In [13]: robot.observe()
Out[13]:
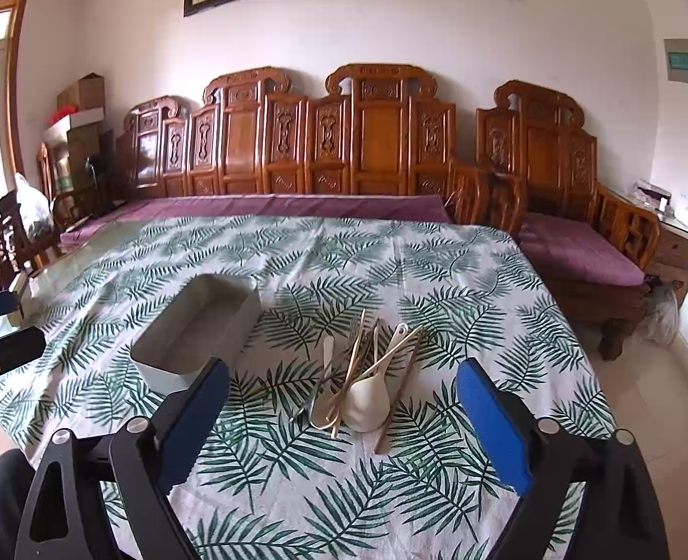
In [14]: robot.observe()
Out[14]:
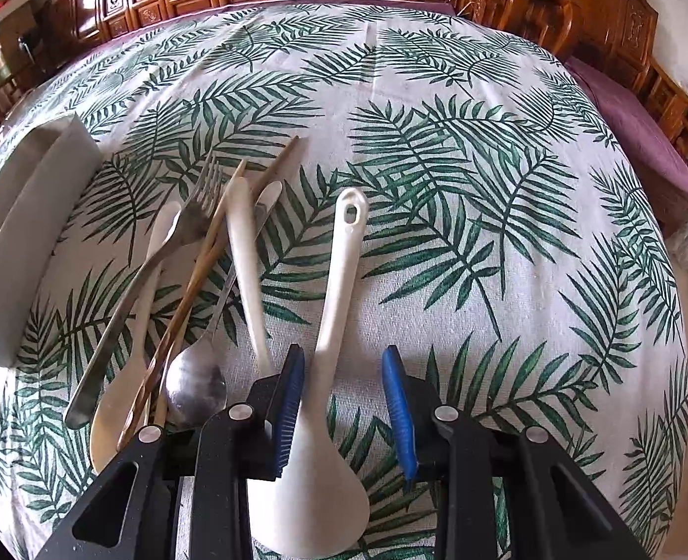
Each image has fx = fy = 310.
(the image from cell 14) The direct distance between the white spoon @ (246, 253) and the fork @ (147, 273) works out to 6.0 cm.
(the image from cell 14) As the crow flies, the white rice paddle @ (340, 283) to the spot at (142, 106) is 28.1 cm.
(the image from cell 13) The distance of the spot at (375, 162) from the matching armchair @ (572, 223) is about 99.1 cm.
